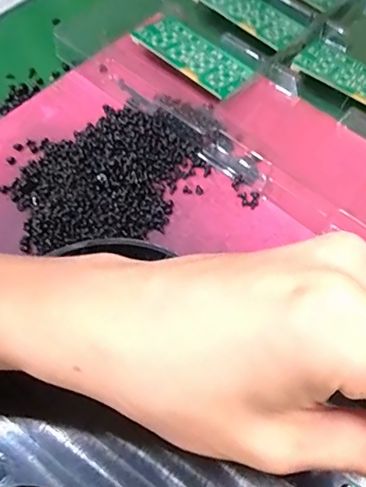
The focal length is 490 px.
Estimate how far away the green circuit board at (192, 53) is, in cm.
37.6
